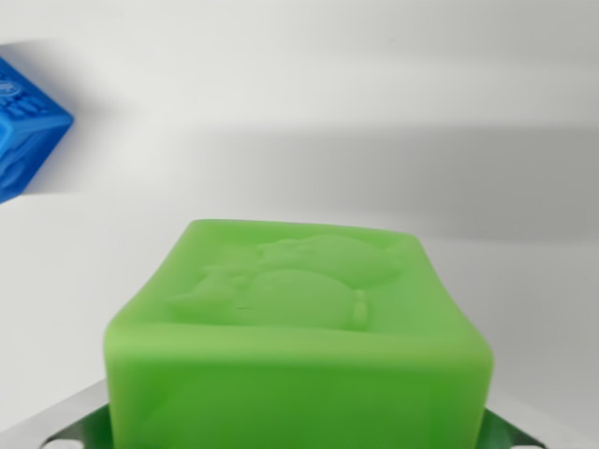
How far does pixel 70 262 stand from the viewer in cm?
26.5

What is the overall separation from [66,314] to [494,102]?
0.26 metres

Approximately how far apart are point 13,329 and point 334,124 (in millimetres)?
218

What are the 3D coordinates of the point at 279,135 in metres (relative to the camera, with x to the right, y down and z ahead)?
(-0.014, -0.047, 0.243)

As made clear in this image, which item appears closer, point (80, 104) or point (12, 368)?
point (80, 104)

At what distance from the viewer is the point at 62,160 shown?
0.813 ft

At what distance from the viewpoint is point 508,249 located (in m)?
0.26

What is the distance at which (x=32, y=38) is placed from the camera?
0.23 meters

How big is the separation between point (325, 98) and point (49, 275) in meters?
0.18

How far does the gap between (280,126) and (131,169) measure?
81mm

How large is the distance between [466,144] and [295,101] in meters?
0.09

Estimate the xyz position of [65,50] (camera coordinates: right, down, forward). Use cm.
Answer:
(-11.8, -8.6, 23.3)

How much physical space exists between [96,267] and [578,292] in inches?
10.60

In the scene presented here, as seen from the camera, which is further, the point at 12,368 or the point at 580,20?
the point at 12,368

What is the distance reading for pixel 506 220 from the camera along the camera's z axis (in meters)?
0.26

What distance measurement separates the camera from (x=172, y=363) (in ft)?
0.23

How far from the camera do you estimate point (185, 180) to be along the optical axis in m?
0.25

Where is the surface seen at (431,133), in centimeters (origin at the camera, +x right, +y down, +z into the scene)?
(6.4, -4.7, 24.2)

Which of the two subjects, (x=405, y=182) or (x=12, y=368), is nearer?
(x=405, y=182)

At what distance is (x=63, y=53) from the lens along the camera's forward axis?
23.4 centimetres

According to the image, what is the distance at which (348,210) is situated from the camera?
0.25 metres
